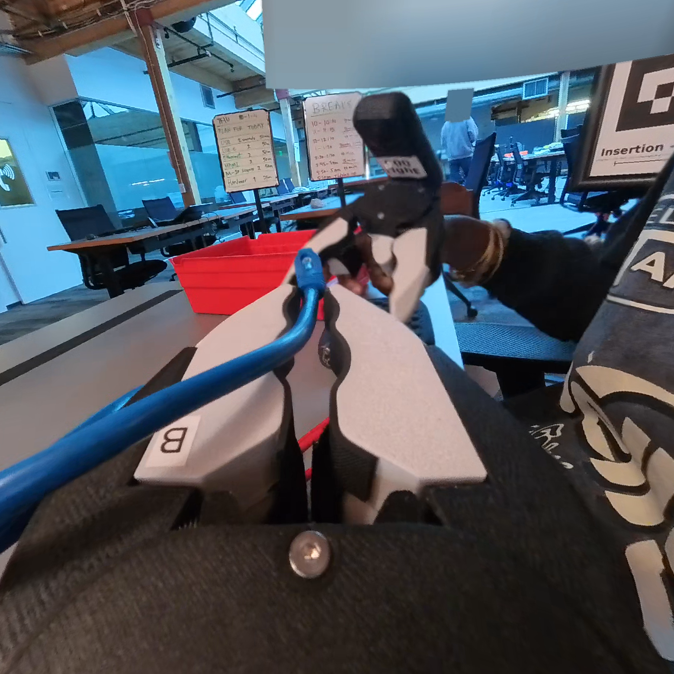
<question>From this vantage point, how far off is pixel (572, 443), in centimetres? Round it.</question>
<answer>approx. 25 centimetres</answer>
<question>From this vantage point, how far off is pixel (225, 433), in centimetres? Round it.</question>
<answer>approx. 7 centimetres</answer>
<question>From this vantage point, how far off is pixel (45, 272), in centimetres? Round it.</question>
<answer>approx. 436 centimetres</answer>
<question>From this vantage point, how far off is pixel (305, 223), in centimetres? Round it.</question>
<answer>approx. 197 centimetres</answer>
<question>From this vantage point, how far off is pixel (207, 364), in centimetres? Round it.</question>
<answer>approx. 9 centimetres</answer>
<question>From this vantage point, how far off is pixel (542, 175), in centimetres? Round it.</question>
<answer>approx. 484 centimetres</answer>
